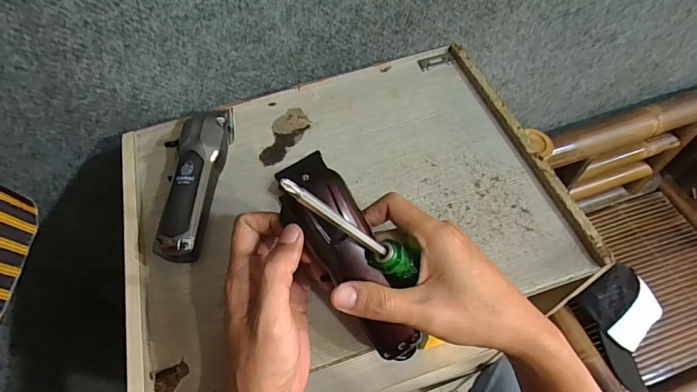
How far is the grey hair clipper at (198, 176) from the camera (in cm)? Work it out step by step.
Opposite edges: (212, 110), (168, 261)
True span ≈ 15.0 cm
Apparent span = sqrt((212 - 168)^2 + (261 - 110)^2) = 157 px
Focal length ≈ 410 px
Depth = focal length * true span / apparent span = 410 * 15.0 / 157 = 39.2 cm
